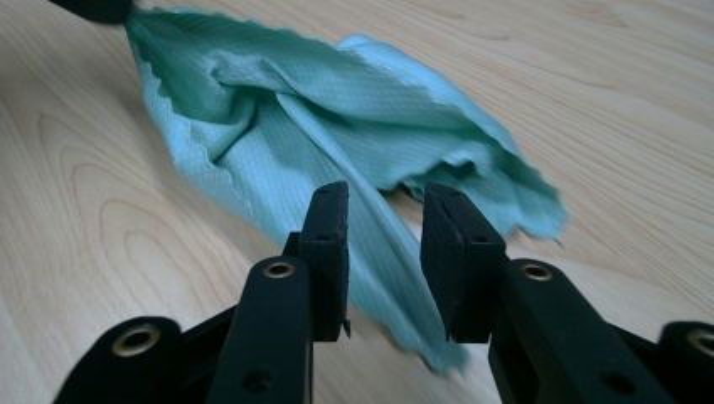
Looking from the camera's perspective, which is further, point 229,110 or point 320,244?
point 229,110

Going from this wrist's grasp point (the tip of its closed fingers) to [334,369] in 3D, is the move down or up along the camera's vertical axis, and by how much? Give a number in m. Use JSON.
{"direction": "down", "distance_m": 0.050}

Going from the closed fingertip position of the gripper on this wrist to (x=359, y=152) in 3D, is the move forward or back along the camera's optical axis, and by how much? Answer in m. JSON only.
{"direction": "forward", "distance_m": 0.041}

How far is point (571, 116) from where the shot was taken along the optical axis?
0.604ft

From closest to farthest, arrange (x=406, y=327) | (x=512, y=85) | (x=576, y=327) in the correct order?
1. (x=576, y=327)
2. (x=406, y=327)
3. (x=512, y=85)

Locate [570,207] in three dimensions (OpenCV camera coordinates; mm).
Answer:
(91, 3, 155)

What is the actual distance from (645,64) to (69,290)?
0.992 feet

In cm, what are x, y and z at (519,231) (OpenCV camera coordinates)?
(6.5, 1.2, 14.5)

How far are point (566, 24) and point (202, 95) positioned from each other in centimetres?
22.0

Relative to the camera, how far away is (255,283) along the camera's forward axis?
0.07 metres

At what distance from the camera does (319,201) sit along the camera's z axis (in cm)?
8.7

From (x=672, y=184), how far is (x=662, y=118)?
1.69 inches

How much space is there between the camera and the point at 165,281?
0.14 metres

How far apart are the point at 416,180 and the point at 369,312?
60 millimetres

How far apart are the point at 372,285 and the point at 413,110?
0.07 metres

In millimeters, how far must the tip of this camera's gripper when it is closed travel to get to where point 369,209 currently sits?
13

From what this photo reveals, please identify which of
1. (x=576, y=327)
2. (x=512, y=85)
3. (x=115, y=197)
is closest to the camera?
(x=576, y=327)

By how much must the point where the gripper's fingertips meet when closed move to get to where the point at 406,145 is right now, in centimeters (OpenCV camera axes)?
(1.1, -2.9, 3.5)

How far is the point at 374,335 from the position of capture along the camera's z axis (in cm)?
12.1

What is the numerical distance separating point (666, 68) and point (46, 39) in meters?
0.37

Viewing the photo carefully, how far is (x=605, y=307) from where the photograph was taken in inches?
5.19

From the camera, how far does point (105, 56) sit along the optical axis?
21.5 centimetres

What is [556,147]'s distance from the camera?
173 millimetres

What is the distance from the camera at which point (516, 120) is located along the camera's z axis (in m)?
0.18

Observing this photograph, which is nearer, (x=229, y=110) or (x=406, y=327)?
(x=406, y=327)

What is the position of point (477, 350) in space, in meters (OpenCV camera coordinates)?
(0.040, 0.049, 0.121)

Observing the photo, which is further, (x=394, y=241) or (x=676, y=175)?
(x=676, y=175)
